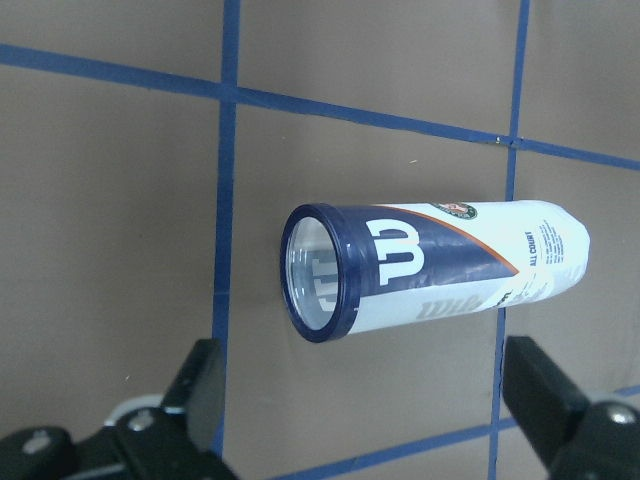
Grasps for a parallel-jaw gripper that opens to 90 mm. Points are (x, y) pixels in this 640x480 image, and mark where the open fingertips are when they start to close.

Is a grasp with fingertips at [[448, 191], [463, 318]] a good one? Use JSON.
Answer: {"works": true}

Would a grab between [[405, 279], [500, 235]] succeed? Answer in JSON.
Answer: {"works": false, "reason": "too_narrow"}

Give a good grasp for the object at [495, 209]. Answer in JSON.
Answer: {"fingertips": [[452, 187], [452, 324]]}

